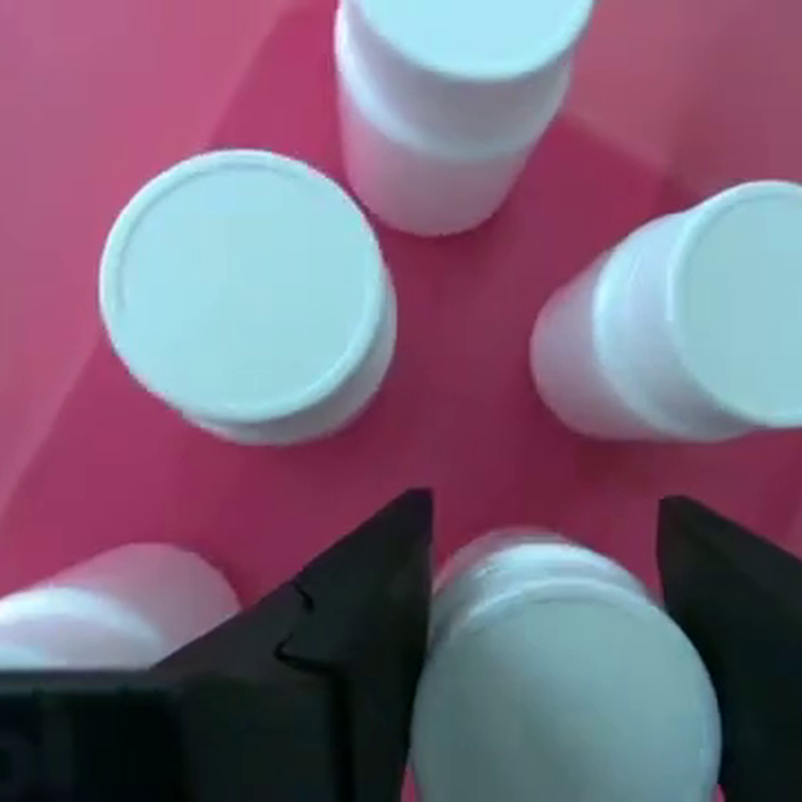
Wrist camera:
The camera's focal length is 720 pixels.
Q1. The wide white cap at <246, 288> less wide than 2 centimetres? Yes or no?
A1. no

